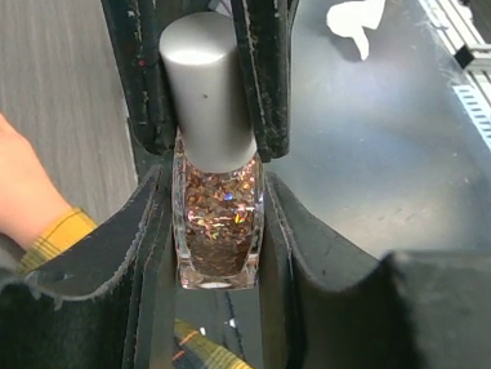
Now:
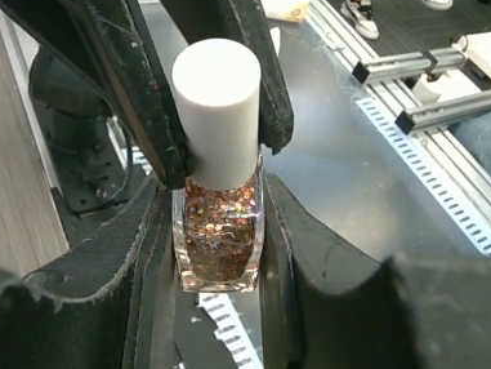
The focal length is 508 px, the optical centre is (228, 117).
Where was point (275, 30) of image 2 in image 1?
out of view
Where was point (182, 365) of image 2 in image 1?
[233, 323]
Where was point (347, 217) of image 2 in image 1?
[425, 207]
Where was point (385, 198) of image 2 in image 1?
[469, 195]
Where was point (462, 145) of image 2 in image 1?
out of view
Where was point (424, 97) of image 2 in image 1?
out of view
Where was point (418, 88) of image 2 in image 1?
out of view
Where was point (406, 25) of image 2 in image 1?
out of view
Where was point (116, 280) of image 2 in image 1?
on the gripper
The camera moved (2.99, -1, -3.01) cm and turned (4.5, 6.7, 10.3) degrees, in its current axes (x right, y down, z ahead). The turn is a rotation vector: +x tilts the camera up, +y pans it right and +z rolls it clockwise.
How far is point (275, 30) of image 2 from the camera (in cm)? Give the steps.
In image 1: out of view, so can't triangulate
Depth ≈ 80.6 cm
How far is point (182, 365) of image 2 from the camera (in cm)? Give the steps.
In image 1: (233, 323)
Lens distortion: small
Corrected for the turn = (233, 323) rotated by (-4.5, -6.7, -10.3) degrees = (215, 372)
Parallax in x = 215 - 182 = 33 px
Pixels from centre = 215 - 228 = -13 px
Depth = (focal length × move right - pixels from centre × move ahead) / parallax = (508 × 2.99 - (-13) × (-3.01)) / 33 = (1518.92 - 39.13) / 33 = 1479.79 / 33 = 44.8 cm
